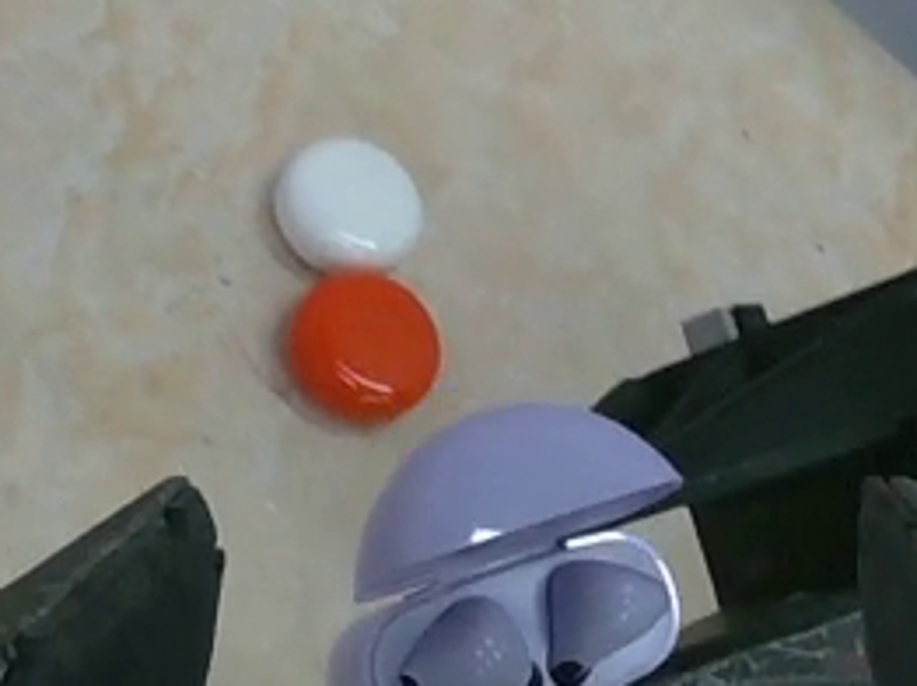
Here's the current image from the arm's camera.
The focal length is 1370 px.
The span of the white disc seen at (348, 204) from edge to edge is 4.8 centimetres.
The camera sees the white disc seen at (348, 204) at a depth of 44.2 centimetres.
The vector from the white disc seen at (348, 204) to the red disc seen at (362, 344) has a length of 5.1 centimetres.
